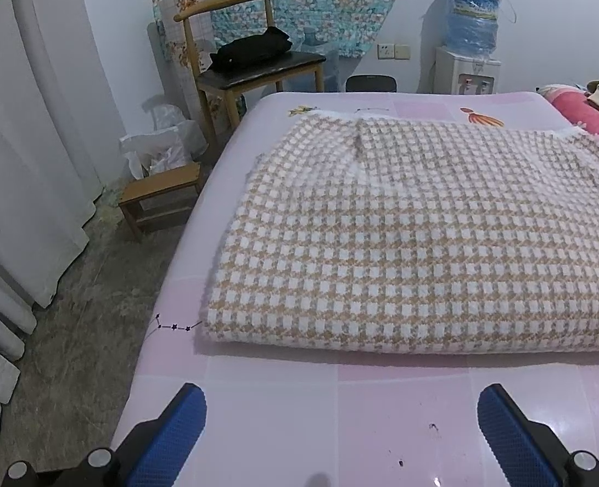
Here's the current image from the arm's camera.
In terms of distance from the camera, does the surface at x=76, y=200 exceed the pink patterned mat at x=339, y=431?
yes

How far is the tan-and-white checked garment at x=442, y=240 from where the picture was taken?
25 centimeters

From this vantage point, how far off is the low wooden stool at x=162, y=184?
105 centimeters

